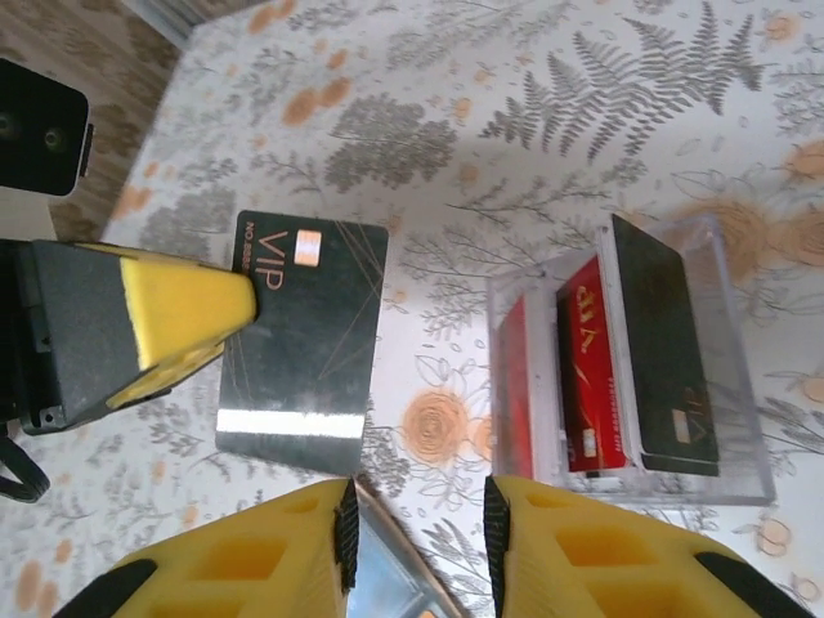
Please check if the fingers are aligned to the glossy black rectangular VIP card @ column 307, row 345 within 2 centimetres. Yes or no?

no

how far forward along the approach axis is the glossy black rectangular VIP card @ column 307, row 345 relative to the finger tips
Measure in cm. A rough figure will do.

8

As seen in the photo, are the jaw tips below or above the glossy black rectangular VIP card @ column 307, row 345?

below

